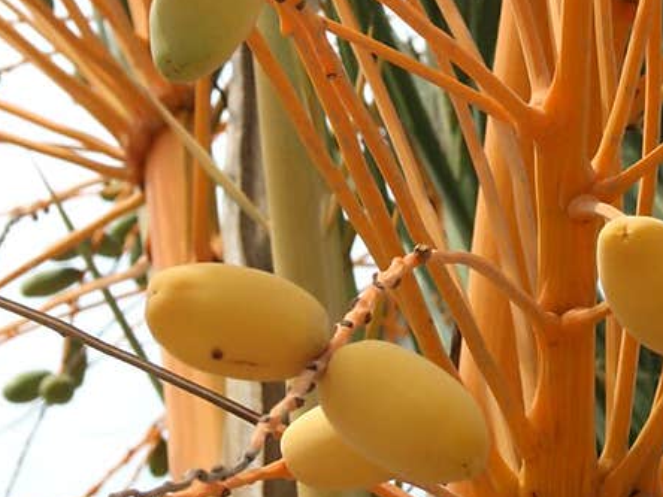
Operator: If I'm looking through this camera, how far away is the yellow date fruit at (236, 321) (centimeters)?
Robot: I'd say 55.4 cm.
Operator: distance camera pixel (583, 161)
Use centimeters.
Robot: It's roughly 68.5 cm from the lens.
Operator: Camera distance of pixel (150, 121) (centimeters)?
Robot: I'd say 113.6 cm.
Operator: Okay, pixel (224, 303) versus pixel (44, 23): which one's closer to the camera?
Robot: It looks like pixel (224, 303) is nearer.
Operator: Pixel (44, 23) is how far from the yellow date fruit at (236, 321) (centimeters)?
Robot: About 59.6 cm apart.
Operator: Estimate the distance that separates pixel (150, 121) and pixel (224, 303). Use centimeters.
Robot: Around 58.7 cm.
